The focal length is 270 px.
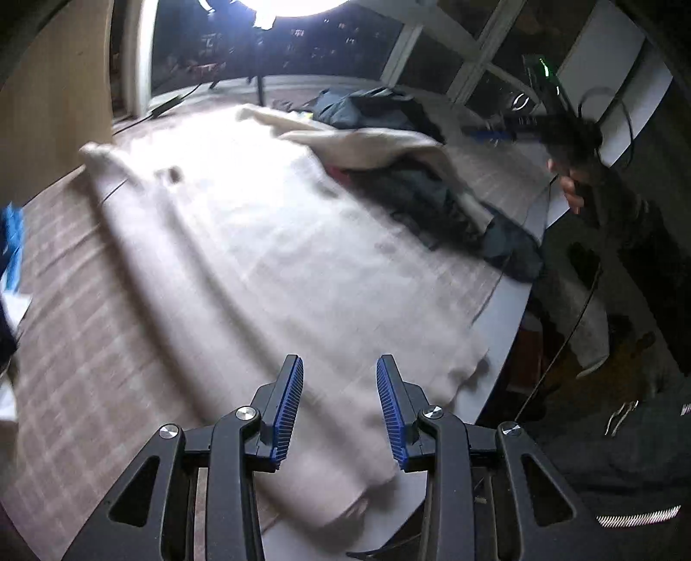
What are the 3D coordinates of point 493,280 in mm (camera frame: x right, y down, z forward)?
(225, -15, 344)

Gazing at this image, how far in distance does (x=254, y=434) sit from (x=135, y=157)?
0.419 meters

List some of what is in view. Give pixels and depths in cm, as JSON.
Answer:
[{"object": "cream sweater", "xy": [276, 241], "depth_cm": 26.2}]

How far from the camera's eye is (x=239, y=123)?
371mm

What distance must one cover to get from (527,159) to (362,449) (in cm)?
154.4

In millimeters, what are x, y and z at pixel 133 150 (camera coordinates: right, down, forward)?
(-324, -220, 276)

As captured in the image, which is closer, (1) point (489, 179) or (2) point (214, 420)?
(2) point (214, 420)

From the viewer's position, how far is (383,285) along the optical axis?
27.3 centimetres

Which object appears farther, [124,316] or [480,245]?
[480,245]

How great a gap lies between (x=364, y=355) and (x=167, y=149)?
0.391 metres

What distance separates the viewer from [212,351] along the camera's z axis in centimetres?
19.0

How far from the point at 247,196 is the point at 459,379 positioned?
306mm

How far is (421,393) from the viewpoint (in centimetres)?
8.9

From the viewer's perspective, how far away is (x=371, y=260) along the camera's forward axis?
0.934ft

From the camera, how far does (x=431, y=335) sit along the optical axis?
0.258m

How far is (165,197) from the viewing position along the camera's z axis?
0.250m

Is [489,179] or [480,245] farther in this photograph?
[489,179]

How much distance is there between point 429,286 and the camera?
0.293 m
